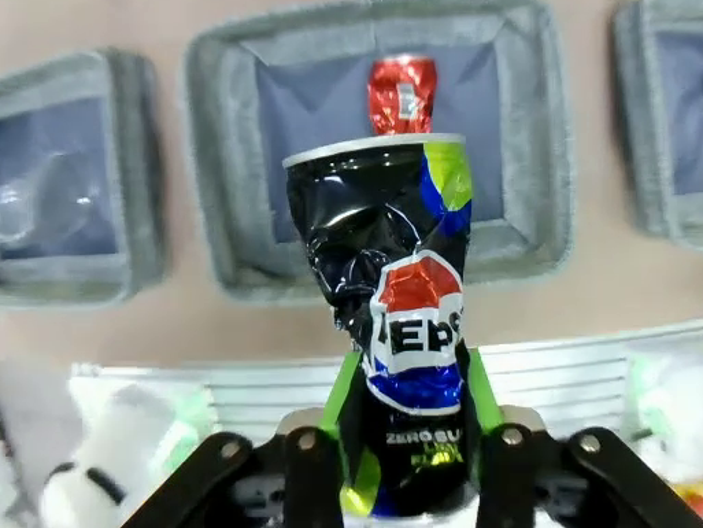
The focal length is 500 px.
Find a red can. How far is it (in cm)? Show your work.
Pixel: (400, 78)
Opposite edges: (367, 95), (433, 95)
Apparent span = 433 - 367 = 66 px
Physical span ~ 5.2 cm
Depth = focal length * physical span / apparent span = 500 * 5.2 / 66 = 39.4 cm
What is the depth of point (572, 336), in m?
0.458
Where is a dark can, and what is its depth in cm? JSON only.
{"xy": [380, 205], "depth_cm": 12.3}
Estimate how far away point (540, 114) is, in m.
0.375
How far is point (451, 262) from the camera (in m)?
0.129
